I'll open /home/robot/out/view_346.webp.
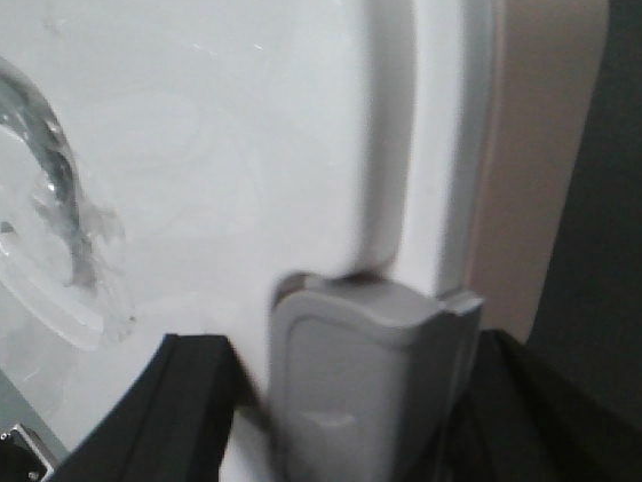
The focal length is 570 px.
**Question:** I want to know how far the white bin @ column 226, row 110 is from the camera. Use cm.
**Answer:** 9.0

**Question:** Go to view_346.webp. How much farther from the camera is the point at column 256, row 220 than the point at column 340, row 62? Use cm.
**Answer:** 2.4

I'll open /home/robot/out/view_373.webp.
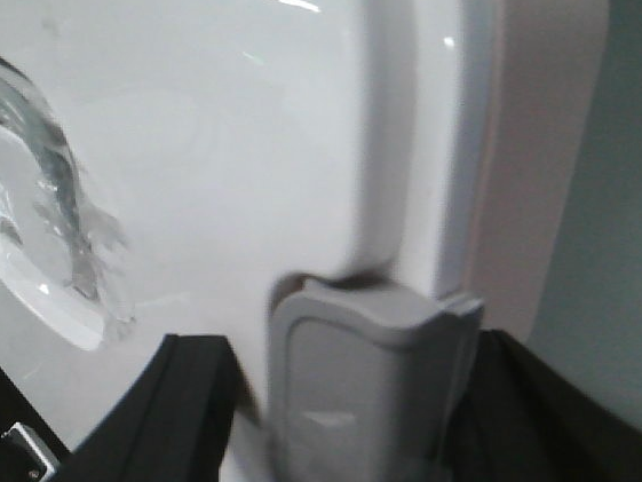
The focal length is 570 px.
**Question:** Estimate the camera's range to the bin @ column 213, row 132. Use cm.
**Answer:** 9.3

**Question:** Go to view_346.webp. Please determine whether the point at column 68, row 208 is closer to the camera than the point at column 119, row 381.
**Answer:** yep

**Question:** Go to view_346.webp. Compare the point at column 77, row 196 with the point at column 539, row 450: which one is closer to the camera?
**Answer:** point at column 539, row 450

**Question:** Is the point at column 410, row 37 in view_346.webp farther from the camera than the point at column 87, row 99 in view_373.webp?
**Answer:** nope

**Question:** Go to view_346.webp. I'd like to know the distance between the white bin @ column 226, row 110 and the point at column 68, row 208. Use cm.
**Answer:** 7.0

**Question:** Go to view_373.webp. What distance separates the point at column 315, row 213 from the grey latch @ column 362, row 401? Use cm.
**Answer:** 3.0

